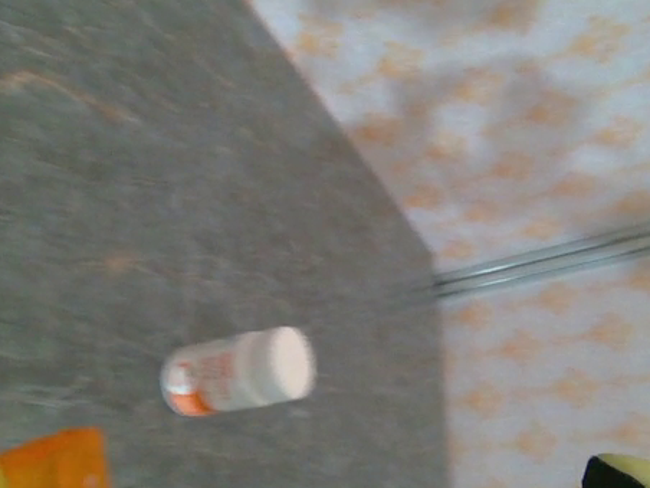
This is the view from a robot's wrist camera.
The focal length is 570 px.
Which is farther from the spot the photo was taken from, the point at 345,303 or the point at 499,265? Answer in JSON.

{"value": "point at 499,265"}

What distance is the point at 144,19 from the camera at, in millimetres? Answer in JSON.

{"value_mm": 415}

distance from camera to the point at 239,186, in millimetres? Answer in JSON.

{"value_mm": 467}

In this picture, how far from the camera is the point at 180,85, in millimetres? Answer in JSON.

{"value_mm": 433}

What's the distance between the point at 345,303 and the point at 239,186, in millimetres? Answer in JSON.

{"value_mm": 184}

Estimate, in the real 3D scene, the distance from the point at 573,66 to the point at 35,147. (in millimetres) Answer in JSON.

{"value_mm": 552}

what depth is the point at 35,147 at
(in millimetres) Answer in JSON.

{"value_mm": 300}

